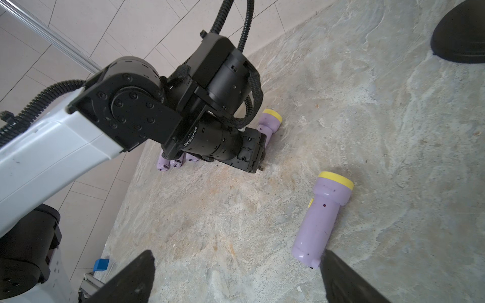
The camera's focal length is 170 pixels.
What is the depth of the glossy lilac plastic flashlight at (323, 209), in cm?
21.7
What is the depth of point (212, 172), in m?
0.451
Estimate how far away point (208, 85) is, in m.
0.195
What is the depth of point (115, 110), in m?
0.153
